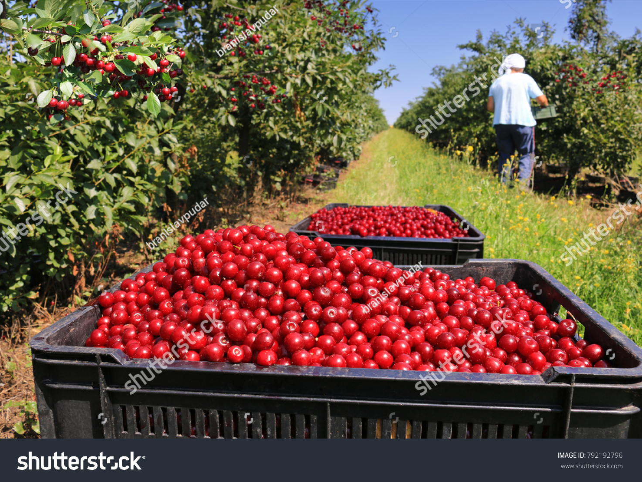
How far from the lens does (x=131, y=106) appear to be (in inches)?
127

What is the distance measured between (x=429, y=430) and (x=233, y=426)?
578 millimetres

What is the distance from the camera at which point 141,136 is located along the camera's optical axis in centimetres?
368

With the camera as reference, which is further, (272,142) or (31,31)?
(272,142)

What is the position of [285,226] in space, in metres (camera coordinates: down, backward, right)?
(-0.26, -6.78, -0.61)

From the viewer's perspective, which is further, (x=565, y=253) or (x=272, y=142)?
(x=272, y=142)

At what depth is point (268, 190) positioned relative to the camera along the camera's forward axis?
8332mm

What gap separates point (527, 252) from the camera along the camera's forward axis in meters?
3.98

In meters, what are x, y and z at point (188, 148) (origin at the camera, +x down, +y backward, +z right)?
(-1.18, -5.04, -1.70)

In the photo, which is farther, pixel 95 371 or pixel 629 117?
pixel 629 117

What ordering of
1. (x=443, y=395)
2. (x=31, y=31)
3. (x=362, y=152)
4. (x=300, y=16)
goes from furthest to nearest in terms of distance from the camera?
1. (x=362, y=152)
2. (x=300, y=16)
3. (x=31, y=31)
4. (x=443, y=395)

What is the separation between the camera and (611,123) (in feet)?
25.2

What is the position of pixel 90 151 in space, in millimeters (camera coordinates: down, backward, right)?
(-705, -3113, -1821)

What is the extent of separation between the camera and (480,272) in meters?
2.26

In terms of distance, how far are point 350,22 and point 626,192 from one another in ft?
20.8

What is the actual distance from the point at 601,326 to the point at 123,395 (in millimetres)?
1653

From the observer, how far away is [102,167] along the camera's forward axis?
3.19 meters

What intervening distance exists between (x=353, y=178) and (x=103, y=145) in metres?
8.81

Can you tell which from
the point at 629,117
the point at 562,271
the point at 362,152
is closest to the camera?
the point at 562,271

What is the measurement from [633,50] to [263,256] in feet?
35.2

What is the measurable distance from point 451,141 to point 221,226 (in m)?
12.2

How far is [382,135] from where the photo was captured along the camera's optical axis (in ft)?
175

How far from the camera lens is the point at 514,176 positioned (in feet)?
19.5
